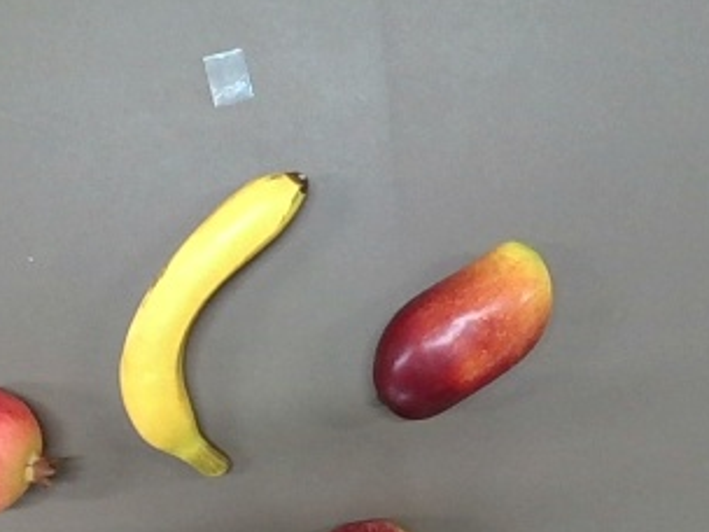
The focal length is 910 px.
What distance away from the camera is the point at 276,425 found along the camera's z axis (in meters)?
0.558

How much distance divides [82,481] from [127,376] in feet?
0.291

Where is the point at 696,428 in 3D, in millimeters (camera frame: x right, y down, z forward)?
(211, 101, 568)

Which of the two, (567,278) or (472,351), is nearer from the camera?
(472,351)

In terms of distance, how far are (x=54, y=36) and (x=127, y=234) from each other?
0.404 feet

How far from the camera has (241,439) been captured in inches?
21.97

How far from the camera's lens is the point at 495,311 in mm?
500

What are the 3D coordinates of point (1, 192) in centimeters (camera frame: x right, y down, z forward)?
(-21.6, -4.5, 54.3)

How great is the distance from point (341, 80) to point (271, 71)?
0.042 m

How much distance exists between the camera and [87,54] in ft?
1.777

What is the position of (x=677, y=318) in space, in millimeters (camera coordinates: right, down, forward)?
(195, 33, 564)

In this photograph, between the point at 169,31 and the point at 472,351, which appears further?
the point at 169,31

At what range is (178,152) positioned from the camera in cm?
54.7

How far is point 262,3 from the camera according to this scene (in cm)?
54.5

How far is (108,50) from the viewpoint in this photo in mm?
542

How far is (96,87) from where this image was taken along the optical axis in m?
0.543

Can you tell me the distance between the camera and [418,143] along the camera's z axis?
1.813 feet

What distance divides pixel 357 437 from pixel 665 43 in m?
0.294

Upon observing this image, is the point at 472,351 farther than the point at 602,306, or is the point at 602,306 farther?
the point at 602,306

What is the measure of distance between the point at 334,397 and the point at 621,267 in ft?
0.623

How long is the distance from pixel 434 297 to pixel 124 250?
19.1 centimetres
